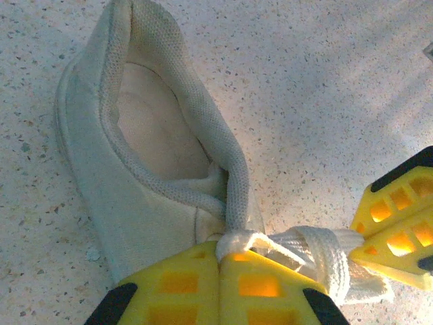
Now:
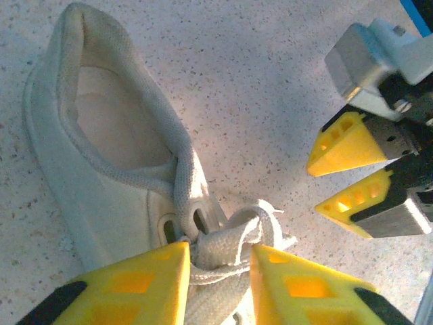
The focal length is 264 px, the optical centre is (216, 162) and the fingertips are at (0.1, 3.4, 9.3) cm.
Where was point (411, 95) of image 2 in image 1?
out of view
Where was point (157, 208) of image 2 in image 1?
[205, 227]
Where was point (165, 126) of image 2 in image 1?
[211, 133]
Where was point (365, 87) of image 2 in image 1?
out of view
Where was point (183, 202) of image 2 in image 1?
[238, 224]
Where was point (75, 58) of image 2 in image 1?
[122, 54]
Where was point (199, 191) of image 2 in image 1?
[252, 212]
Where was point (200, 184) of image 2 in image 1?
[252, 203]
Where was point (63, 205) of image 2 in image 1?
[93, 212]
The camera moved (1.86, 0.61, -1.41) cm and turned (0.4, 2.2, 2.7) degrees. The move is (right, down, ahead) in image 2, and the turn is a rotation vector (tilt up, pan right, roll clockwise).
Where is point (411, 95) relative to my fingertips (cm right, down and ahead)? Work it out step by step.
Same point in image 1: out of view, so can't triangulate
Depth ≈ 11.4 cm
Right of the camera = (x - centre x) × depth / focal length = (411 - 216) × 11.4 / 264 = 8.4 cm
Down from the camera = (y - centre y) × depth / focal length = (95 - 162) × 11.4 / 264 = -2.9 cm
Offset = (right, down, depth) - fingertips = (8.4, -2.9, 11.4) - (0.1, 3.4, 9.3) = (8.3, -6.3, 2.1) cm
Would the fingertips close on that exact spot? no
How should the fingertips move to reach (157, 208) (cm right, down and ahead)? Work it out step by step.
Same point in image 1: (205, 227)
Lens distortion: small
Corrected for the turn = (205, 227) rotated by (-0.4, -2.2, -2.7) degrees = (198, 230)
Shift in x = 198 - 157 = 41 px
Pixels from centre = 198 - 216 = -18 px
Depth = (focal length × move right - pixels from centre × move ahead) / shift = (264 × 1.86 - (-18) × (-1.41)) / 41 = (491.04 - 25.38) / 41 = 465.66 / 41 = 11.4 cm
Right of the camera = (x - centre x) × depth / focal length = (157 - 216) × 11.4 / 264 = -2.5 cm
Down from the camera = (y - centre y) × depth / focal length = (208 - 162) × 11.4 / 264 = 2.0 cm
Offset = (right, down, depth) - fingertips = (-2.5, 2.0, 11.4) - (0.1, 3.4, 9.3) = (-2.6, -1.4, 2.1) cm
Would the fingertips close on that exact spot? no
